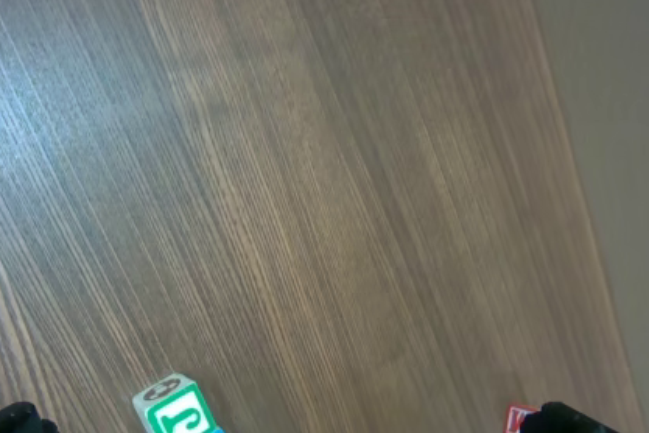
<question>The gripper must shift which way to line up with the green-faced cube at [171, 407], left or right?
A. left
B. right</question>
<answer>A</answer>
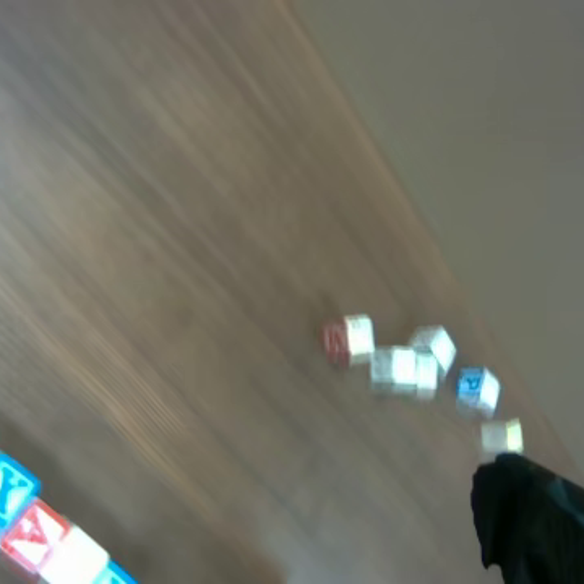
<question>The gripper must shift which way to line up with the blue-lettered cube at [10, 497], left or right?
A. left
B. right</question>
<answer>A</answer>
